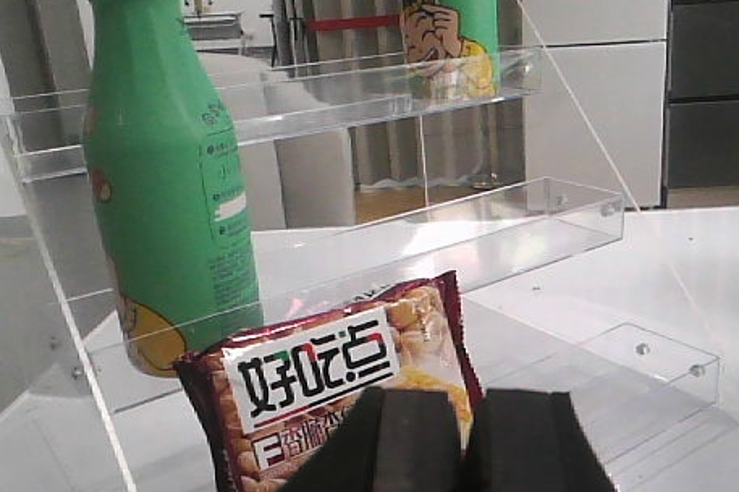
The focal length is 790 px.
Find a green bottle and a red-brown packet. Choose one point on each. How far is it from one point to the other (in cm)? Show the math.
Green bottle: pixel (162, 156), depth ~ 33.9 cm
Red-brown packet: pixel (269, 390), depth ~ 34.2 cm
Offset across the image ~ 11.0 cm
Depth offset = 34.2 - 33.9 = 0.3 cm
Distance = sqrt(offset across the image**2 + depth offset**2) = sqrt(11.0**2 + 0.3**2) = 11.0 cm
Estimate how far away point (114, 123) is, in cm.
33.7
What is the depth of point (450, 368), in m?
0.397
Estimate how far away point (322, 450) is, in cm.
9.7
